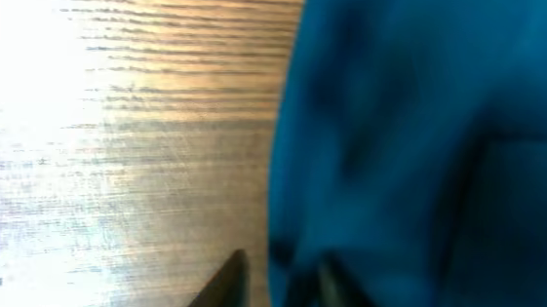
> Can you tell how far the spot at pixel (228, 70) is from the camera in centimeters? Roughly is fine. Just the number.
10
> What's the distance from my viewpoint to the spot at pixel (457, 37) in centimeters? Roughly is fine. Just the number.
11
> Could you estimate how far the spot at pixel (322, 23) is from the camera in centimeters? Roughly is fine. Just the number.
10
> Length of the straight line joining the spot at pixel (457, 37) and the spot at pixel (192, 155) in centimeters? Roughly is fine. Just the number.
10
> Guess how far the spot at pixel (192, 155) is from the lens. I need it in centimeters. Roughly is fine. Just the number.
11
> How long would a straight line from the spot at pixel (322, 23) to the spot at pixel (468, 284) be in centimeters? Roughly is fine. Just the number.
11
> the depth at the spot at pixel (189, 106) in centimeters? Roughly is fine. Just the number.
11
> If you measured straight from the spot at pixel (381, 19) to the spot at pixel (189, 106) with a ruler, what would you get in centimeters? Roughly is fine. Just the number.
7
